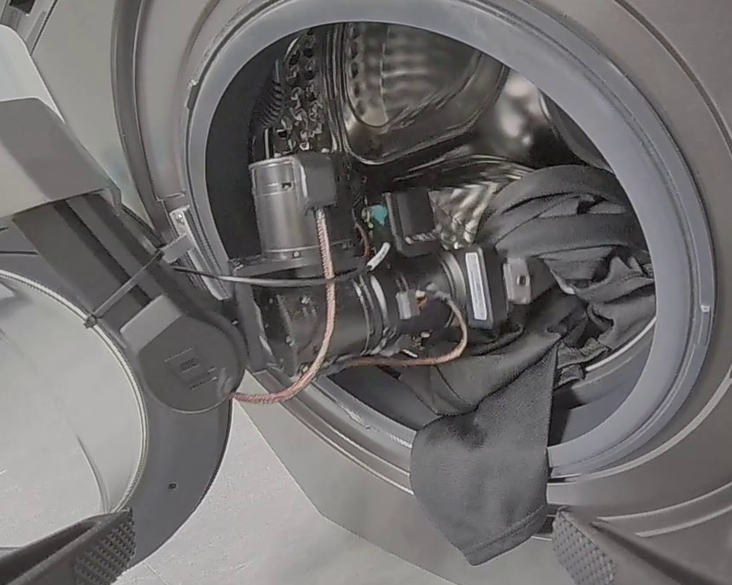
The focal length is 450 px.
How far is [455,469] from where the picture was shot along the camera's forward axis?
0.311 metres

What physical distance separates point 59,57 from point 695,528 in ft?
1.821

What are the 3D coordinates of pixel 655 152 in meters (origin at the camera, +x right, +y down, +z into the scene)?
(0.097, -0.046, 0.134)

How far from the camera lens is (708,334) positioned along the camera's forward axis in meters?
0.158

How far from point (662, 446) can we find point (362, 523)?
450mm

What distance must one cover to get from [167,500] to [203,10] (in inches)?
16.66

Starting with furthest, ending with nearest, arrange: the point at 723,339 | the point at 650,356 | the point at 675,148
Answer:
the point at 650,356 > the point at 723,339 > the point at 675,148

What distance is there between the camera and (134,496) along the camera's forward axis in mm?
380

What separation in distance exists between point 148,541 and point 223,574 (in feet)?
0.988

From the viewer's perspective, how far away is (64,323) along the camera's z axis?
31.5 cm

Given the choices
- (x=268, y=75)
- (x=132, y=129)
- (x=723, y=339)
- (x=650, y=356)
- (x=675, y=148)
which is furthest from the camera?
(x=132, y=129)

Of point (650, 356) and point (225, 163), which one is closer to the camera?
point (650, 356)

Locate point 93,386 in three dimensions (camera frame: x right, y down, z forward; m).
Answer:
(-0.226, 0.080, 0.335)

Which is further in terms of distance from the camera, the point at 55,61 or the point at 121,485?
the point at 121,485

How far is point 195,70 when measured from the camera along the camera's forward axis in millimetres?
233

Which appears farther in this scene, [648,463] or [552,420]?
[552,420]

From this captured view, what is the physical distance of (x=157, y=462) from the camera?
384 millimetres

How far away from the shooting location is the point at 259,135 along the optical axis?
0.316 m

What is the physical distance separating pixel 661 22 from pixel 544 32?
0.037m

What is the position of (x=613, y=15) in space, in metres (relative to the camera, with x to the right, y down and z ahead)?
(0.078, -0.086, 0.119)

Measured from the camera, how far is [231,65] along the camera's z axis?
21.0cm

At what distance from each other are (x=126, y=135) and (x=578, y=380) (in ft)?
1.246

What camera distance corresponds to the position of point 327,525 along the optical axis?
2.181ft
